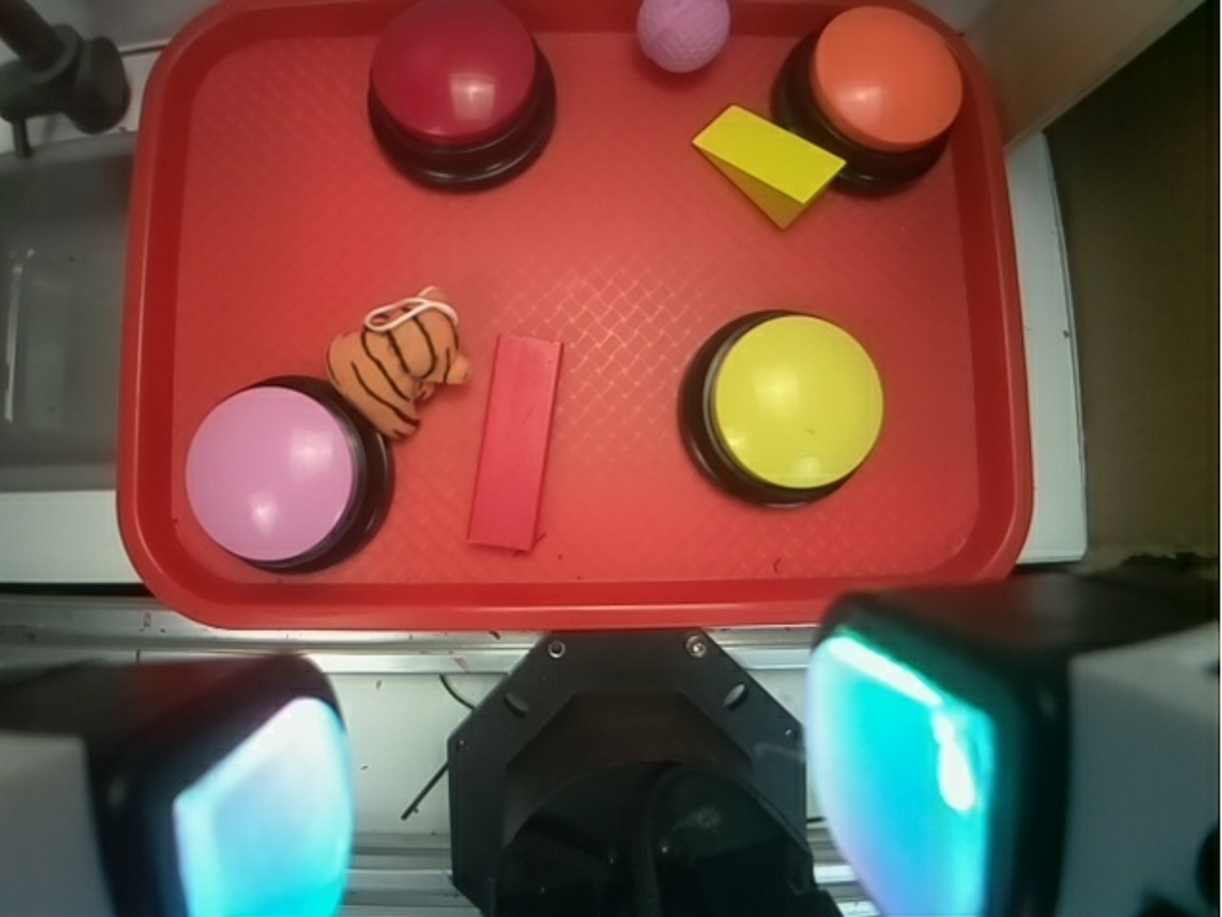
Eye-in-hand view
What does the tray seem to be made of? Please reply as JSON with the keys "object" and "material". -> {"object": "tray", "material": "plastic"}
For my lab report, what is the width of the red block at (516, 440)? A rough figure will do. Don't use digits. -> One inch.
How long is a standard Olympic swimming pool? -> A standard Olympic swimming pool is 50 metres long.
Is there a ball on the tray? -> Yes, there is a ball near the far edge of the tray.
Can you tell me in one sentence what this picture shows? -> A red tray holds four colourful dome buttons, a small striped toy, two blocks and a textured ball, with a gripper's two glowing fingertips in the foreground.
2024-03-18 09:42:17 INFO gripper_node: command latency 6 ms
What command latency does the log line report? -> The log line reports a command latency of 6 ms.
